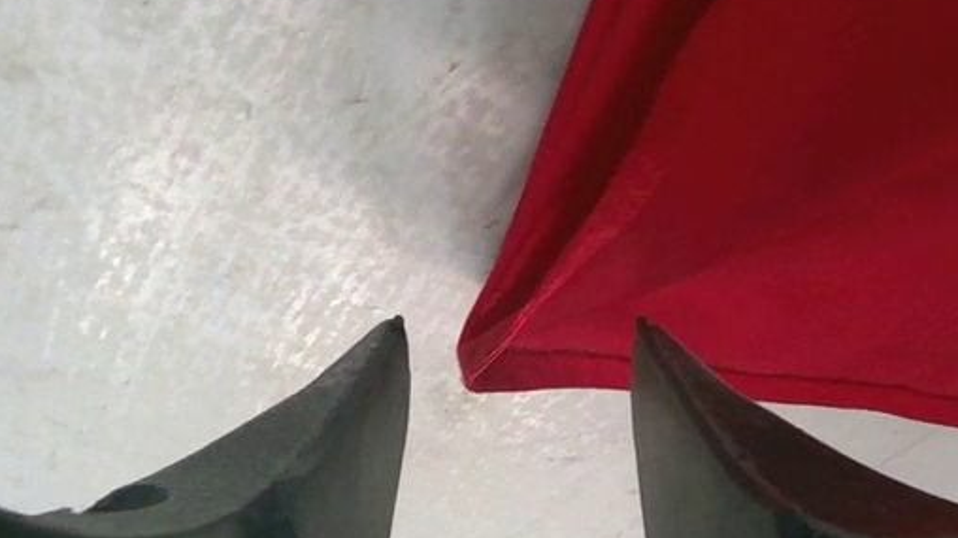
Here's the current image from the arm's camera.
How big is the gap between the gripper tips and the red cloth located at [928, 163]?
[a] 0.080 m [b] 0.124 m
a
